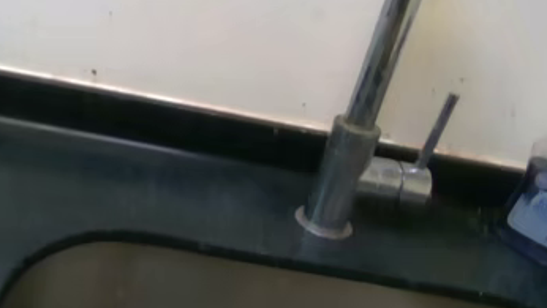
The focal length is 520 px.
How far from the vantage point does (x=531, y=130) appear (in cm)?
56.6

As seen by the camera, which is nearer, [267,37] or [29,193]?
[29,193]

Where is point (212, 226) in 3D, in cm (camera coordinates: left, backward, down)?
(4.9, -40.7, 5.7)

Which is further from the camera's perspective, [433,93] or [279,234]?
[433,93]

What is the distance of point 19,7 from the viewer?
44.8 cm

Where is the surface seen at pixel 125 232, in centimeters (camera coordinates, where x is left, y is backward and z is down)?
(11.0, -37.3, 5.9)

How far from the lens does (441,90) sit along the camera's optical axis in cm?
53.5

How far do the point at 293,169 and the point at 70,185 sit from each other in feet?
0.728

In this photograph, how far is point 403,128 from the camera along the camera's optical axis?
1.800ft

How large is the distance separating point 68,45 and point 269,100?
0.201m

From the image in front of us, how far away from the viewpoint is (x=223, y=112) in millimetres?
507

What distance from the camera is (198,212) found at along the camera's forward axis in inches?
16.51

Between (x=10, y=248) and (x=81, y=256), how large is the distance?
0.160 feet

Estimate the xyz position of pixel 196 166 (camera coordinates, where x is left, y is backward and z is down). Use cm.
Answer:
(7.3, -48.6, 1.2)

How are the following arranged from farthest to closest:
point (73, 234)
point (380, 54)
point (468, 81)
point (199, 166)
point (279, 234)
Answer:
1. point (468, 81)
2. point (199, 166)
3. point (279, 234)
4. point (380, 54)
5. point (73, 234)

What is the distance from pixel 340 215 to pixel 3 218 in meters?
0.264

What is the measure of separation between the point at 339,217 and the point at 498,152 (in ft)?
0.742

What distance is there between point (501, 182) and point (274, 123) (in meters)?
0.242

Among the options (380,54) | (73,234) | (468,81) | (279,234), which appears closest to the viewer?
(73,234)

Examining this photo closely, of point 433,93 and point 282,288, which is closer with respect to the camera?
point 282,288

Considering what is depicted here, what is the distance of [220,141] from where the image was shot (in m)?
0.509

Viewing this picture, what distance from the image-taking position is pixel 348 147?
0.412 meters

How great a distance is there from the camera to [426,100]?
0.537 m
